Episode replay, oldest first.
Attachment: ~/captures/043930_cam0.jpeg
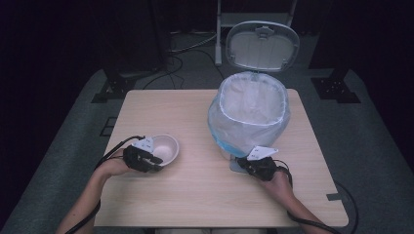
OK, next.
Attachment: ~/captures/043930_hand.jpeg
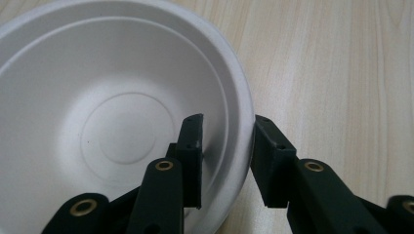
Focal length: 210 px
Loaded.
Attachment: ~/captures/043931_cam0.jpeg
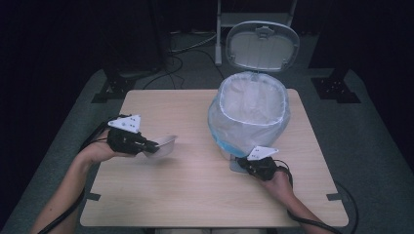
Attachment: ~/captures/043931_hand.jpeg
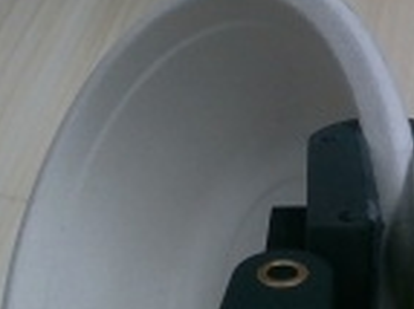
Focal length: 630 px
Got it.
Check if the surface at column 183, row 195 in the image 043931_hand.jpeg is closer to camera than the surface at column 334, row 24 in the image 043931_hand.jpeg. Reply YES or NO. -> NO
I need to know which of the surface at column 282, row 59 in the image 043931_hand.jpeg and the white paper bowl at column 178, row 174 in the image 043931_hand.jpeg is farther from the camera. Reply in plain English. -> Farther: the white paper bowl at column 178, row 174 in the image 043931_hand.jpeg
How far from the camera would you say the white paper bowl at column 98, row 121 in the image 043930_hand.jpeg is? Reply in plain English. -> Roughly 13.6 cm from the viewpoint.
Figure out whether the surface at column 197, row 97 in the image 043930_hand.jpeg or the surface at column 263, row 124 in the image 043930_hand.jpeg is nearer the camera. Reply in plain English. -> It's the surface at column 263, row 124 in the image 043930_hand.jpeg.
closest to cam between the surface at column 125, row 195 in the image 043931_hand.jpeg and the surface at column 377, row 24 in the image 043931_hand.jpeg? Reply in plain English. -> The surface at column 125, row 195 in the image 043931_hand.jpeg is in front.
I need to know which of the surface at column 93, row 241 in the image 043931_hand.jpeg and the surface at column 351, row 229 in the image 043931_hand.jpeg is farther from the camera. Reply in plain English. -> The surface at column 93, row 241 in the image 043931_hand.jpeg is more distant.
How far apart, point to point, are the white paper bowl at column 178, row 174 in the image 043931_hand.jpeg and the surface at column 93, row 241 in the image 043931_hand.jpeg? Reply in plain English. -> My estimate is 3.1 cm.
